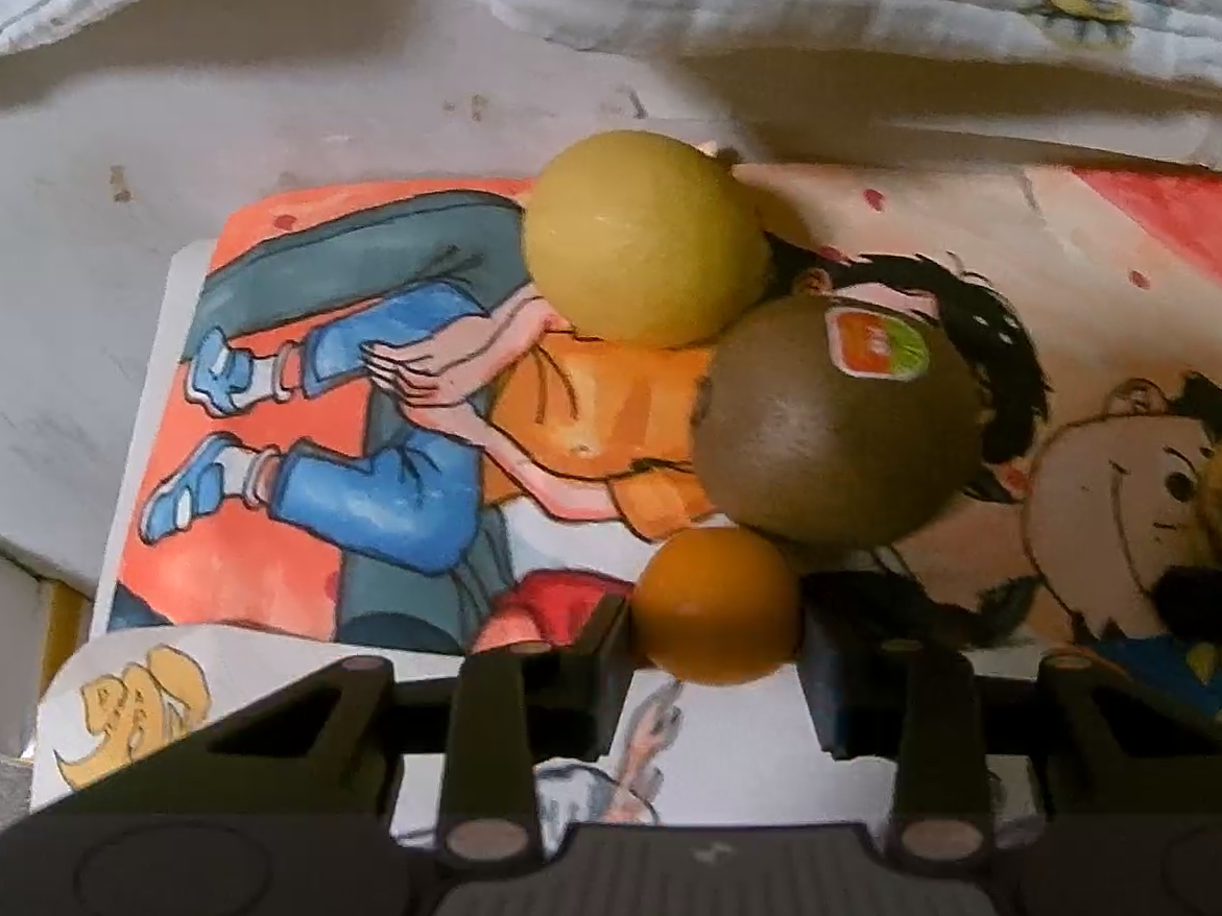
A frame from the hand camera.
If you cut the picture in two and binned the half without the sticker near x=866, y=341, which half, left or right, did you bin?
Answer:
left
Suppose the robot's fingers can barely span the yellow round fruit near x=641, y=233. Would they span the sticker near x=866, y=341?
Answer:
yes
Using the usual image convention with the origin at the top-left corner, which has a greater row index: the yellow round fruit near x=641, y=233 or the small orange fruit near x=716, y=600?
Answer:
the small orange fruit
To blur out the sticker near x=866, y=341 for privacy, which half of the image should I blur, right or left?
Answer:
right
